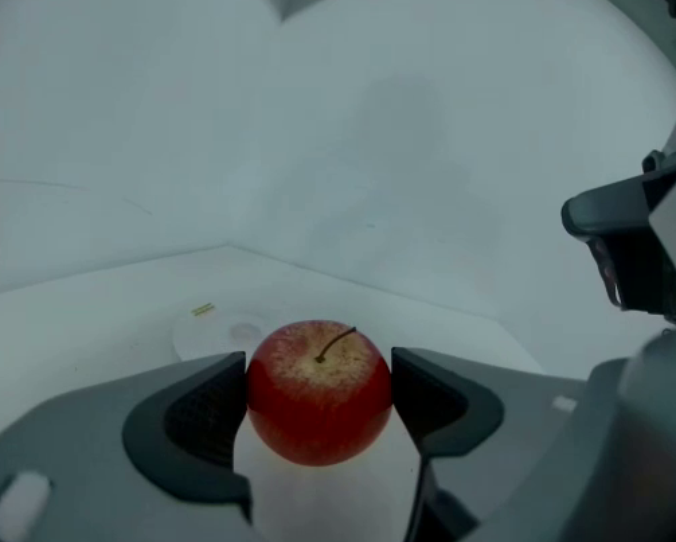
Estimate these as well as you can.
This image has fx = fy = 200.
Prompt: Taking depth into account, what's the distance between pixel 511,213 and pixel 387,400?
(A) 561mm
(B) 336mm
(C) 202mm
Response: A

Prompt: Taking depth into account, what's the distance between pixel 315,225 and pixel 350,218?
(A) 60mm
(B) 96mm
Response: B

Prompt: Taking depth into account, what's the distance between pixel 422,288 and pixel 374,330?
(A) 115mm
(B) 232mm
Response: B

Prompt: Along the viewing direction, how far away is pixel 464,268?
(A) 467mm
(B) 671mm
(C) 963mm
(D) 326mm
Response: A

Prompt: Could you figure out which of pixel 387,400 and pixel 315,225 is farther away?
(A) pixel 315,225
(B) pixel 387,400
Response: A

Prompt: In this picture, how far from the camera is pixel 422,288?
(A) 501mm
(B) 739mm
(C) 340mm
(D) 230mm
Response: A

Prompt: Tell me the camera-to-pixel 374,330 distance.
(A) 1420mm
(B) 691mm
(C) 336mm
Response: C

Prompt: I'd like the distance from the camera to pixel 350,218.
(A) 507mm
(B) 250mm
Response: A

